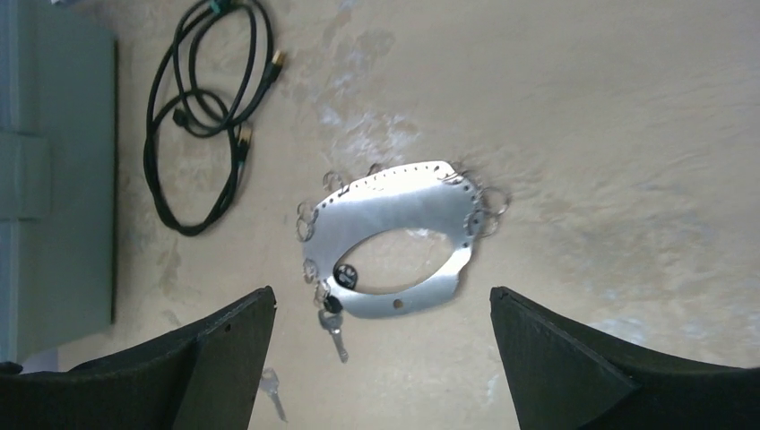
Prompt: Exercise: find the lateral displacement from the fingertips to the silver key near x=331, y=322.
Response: Left 0.050 metres

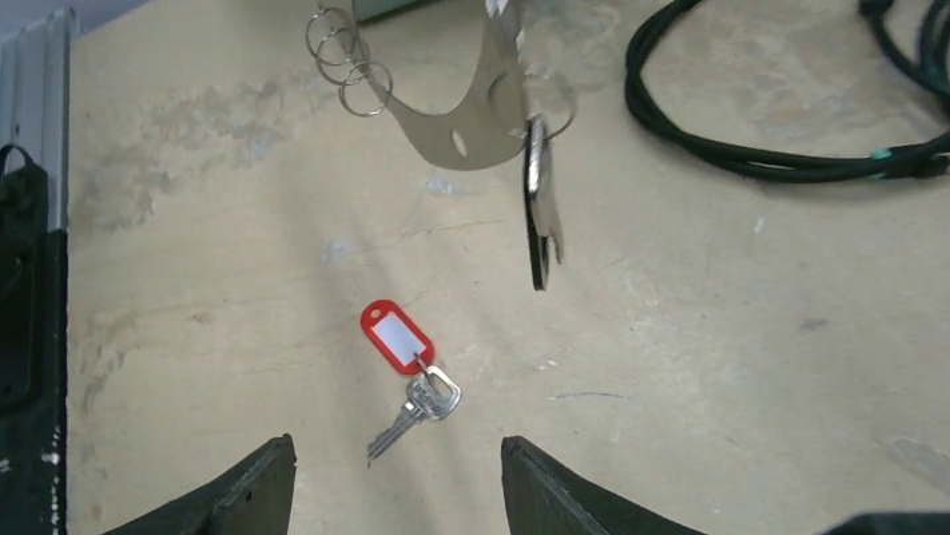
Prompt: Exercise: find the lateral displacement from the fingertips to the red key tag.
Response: Left 0.004 metres

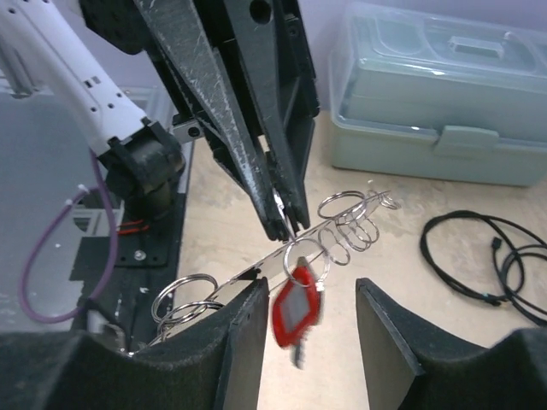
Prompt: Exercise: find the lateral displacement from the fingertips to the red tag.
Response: Left 0.006 metres

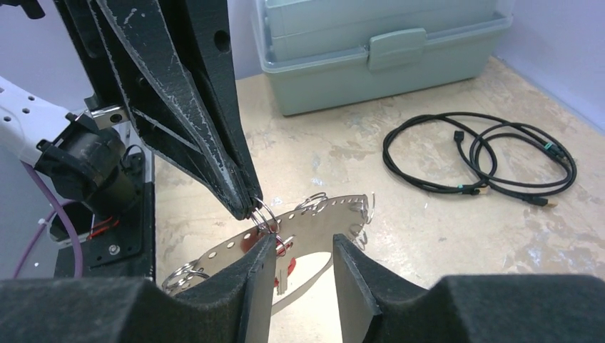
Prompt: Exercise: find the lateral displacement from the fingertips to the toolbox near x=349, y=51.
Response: Right 0.069 metres

